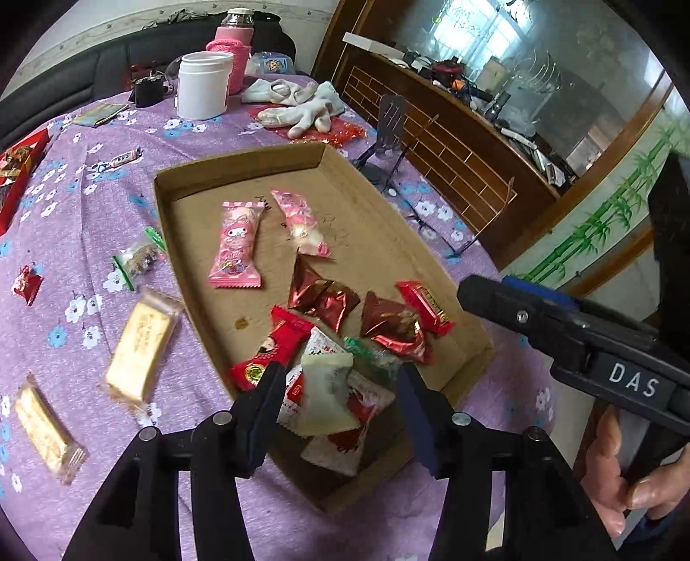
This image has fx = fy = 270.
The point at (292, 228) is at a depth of 22.9 cm.
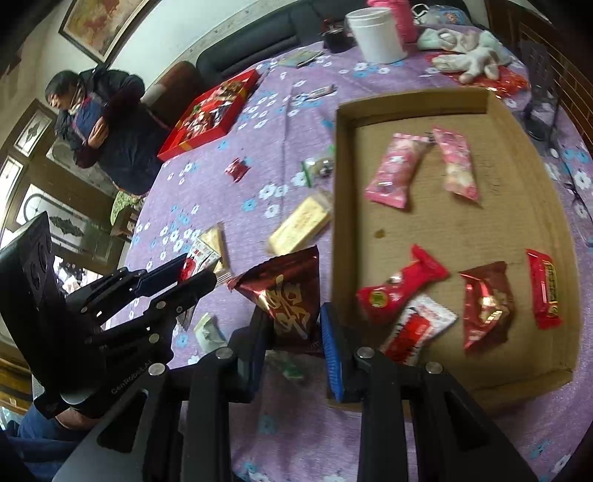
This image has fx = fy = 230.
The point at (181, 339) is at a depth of 26.8 cm.
